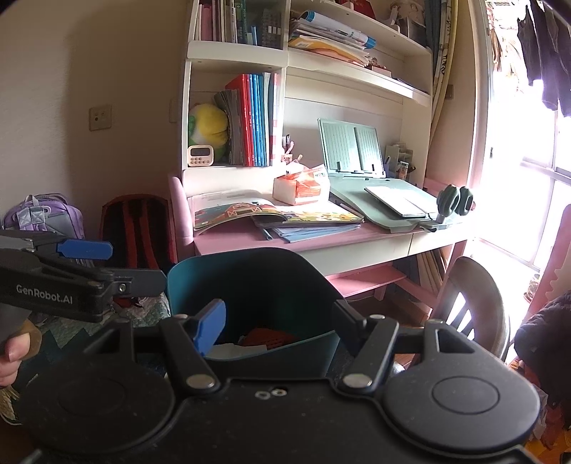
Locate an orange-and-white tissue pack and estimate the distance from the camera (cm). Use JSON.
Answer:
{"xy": [302, 187], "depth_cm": 63.5}

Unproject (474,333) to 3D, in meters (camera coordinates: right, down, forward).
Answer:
(0.307, 0.144, 0.321)

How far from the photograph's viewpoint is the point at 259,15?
1.981ft

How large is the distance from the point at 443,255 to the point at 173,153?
1278 mm

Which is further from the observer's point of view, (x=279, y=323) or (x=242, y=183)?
(x=242, y=183)

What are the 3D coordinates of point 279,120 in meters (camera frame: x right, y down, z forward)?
(-0.001, -0.361, 0.737)

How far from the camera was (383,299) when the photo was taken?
4.916 feet

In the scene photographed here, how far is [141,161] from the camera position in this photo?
2.603 feet

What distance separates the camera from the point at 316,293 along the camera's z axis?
0.403 meters

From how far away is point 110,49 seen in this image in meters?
0.587

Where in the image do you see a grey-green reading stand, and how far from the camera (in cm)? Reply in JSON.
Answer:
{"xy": [360, 171], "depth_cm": 97.3}

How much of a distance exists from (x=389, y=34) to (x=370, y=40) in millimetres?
221

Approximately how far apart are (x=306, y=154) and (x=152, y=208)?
59.3 centimetres

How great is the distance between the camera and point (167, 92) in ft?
2.447

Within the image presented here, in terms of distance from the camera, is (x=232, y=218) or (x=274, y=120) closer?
(x=232, y=218)

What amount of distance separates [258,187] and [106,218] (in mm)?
524

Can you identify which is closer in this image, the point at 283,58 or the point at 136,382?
the point at 136,382

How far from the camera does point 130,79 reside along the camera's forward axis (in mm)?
668

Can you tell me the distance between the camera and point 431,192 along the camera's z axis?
110.5cm
